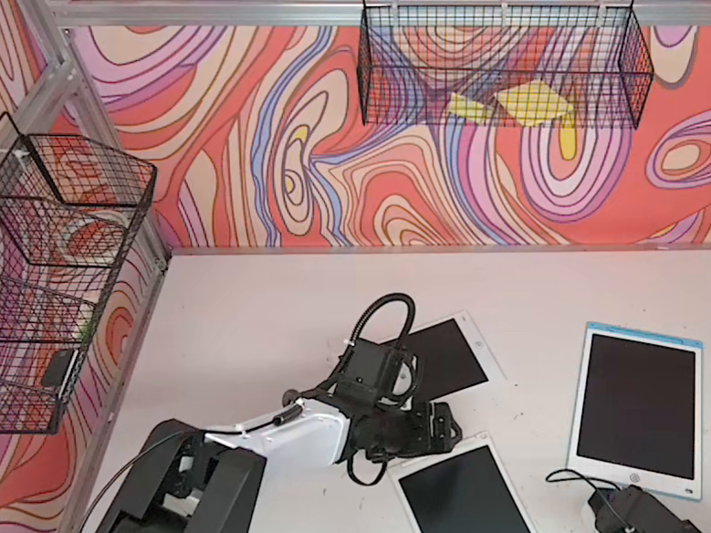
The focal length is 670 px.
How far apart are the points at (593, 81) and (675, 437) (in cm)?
55.2
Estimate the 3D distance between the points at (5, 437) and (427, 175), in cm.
72.3
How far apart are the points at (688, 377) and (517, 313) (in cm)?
29.1
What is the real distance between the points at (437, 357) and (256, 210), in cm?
43.2
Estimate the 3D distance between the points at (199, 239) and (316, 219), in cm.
23.2
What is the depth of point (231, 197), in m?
1.179
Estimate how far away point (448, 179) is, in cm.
116.2
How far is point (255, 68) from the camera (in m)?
0.998
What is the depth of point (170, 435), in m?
0.511
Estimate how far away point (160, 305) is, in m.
1.172
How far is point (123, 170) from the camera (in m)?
0.864
